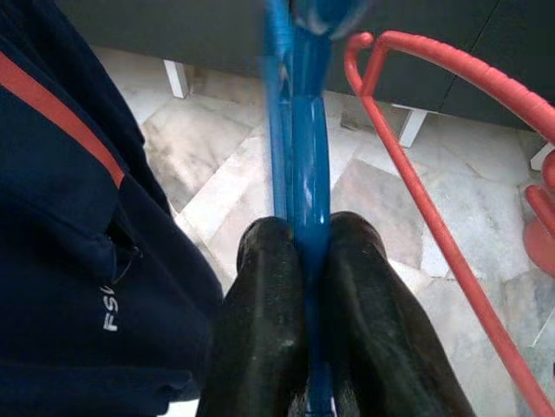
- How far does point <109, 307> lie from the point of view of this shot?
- Close to 25.4 centimeters.
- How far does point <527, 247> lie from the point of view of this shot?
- Close to 89.9 centimeters.
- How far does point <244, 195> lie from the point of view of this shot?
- Close to 97.1 centimeters.
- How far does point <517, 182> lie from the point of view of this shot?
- Close to 100.8 centimeters.
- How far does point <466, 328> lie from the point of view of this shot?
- Close to 80.6 centimeters.
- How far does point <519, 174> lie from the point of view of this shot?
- Close to 102.3 centimeters.
